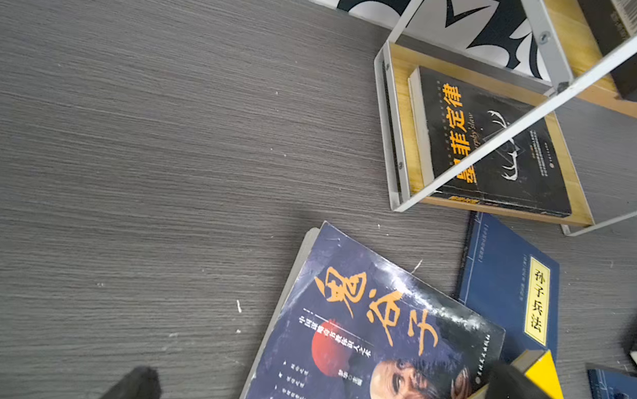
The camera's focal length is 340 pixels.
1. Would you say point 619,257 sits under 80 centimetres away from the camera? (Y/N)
Y
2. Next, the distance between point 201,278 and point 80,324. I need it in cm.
Measured in 3D, the distance from point 201,278 to point 80,324 is 8.5 centimetres.
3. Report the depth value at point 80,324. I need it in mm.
In camera coordinates, point 80,324 has a depth of 242 millimetres.
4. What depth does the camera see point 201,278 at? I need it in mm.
Relative to the camera, point 201,278 sits at a depth of 283 millimetres.
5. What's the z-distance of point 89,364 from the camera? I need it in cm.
Measured from the camera, point 89,364 is 23.5 centimetres away.
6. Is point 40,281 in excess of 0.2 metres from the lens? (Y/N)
Y
